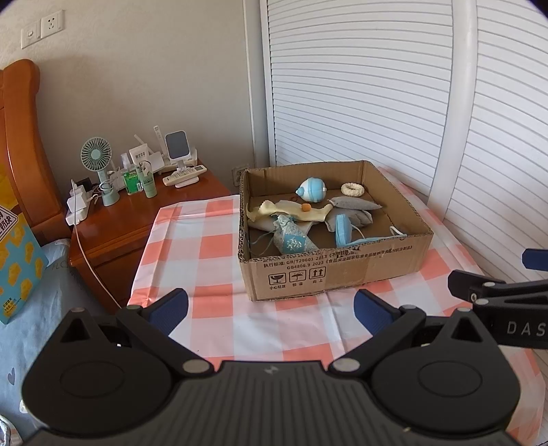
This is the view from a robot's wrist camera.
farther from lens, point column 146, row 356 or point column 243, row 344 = point column 243, row 344
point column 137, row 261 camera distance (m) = 0.583
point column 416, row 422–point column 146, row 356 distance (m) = 0.067
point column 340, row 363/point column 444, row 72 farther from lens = point column 444, row 72
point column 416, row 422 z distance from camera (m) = 0.034
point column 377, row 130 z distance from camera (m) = 0.563
